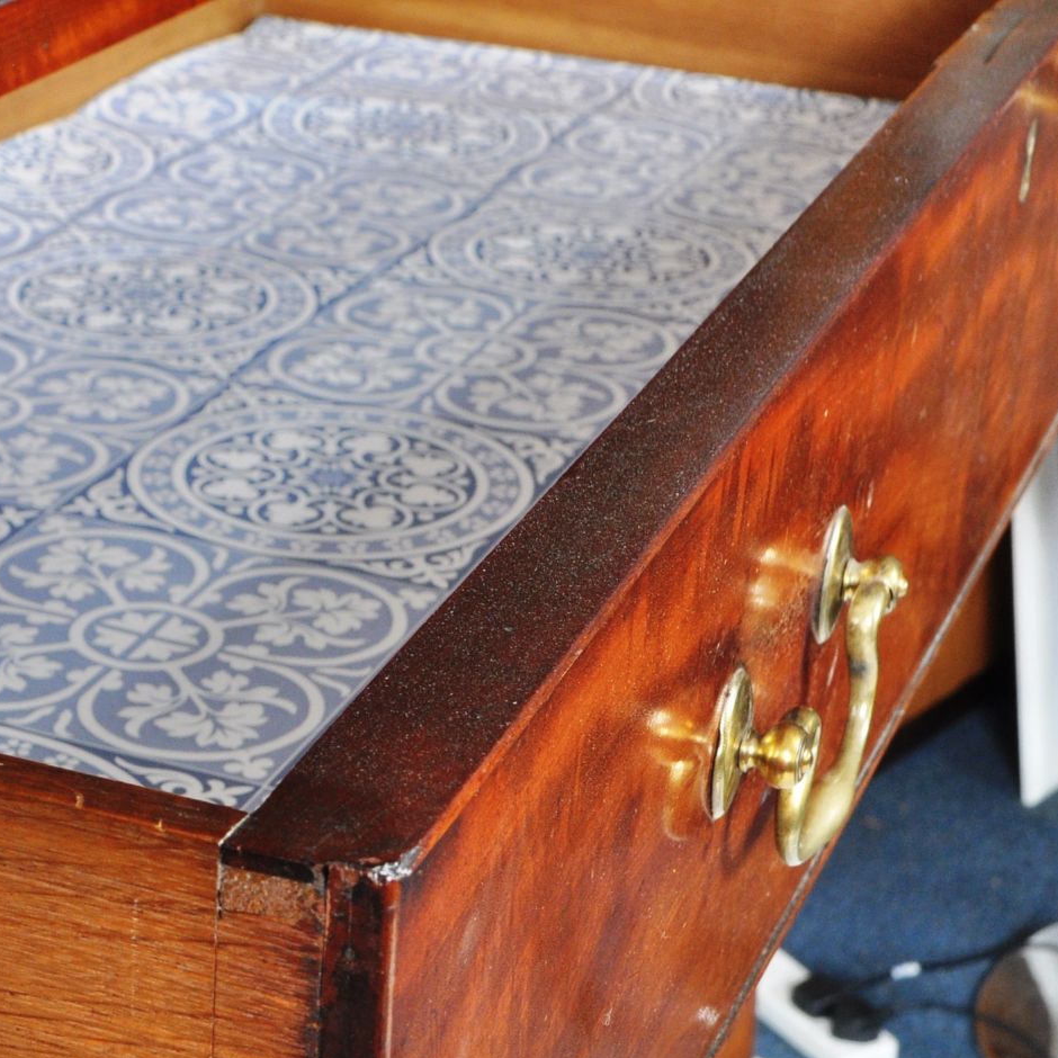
> How far back from the lens is the brass drawer pull at (801, 729)? A rough figure will do. Say it as you would aloud.
thirty-three inches
